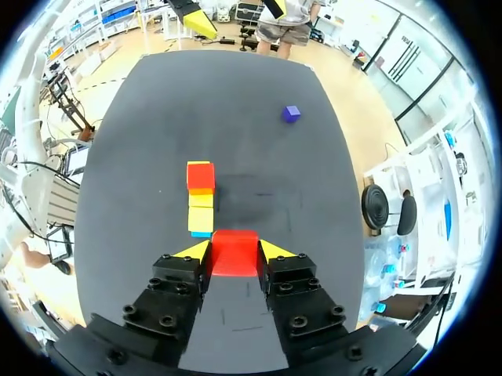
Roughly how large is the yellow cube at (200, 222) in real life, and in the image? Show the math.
Physical size ≈ 2.9 cm
Endpoints: (200, 207), (200, 231)
Apparent size = 231 − 207 = 24 px
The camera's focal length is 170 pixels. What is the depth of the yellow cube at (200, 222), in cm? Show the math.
Distance = focal length × physical size / apparent size = 170 × 2.9 / 24 = 20.5 cm
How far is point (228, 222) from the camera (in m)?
0.283
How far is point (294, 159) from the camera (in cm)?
34.7
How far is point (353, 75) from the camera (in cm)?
203.4
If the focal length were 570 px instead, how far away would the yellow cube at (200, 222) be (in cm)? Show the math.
Distance = focal length × physical size / apparent size = 570 × 2.9 / 24 = 68.9 cm
